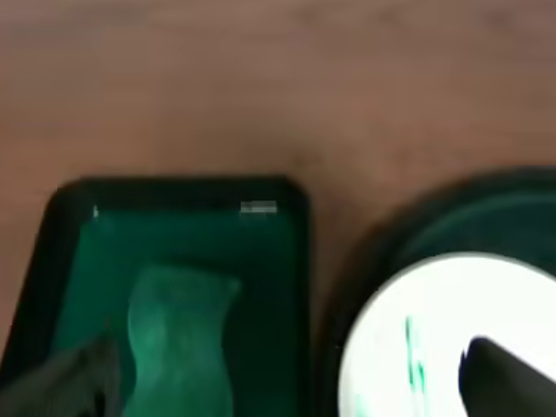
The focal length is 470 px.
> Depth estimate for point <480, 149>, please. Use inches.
around 15.1 inches
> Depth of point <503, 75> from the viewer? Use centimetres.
around 42.4 centimetres
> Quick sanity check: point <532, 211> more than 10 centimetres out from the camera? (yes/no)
yes
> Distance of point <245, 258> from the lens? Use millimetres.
around 348 millimetres
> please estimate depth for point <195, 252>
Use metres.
around 0.353 metres
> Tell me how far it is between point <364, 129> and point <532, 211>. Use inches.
around 5.8 inches
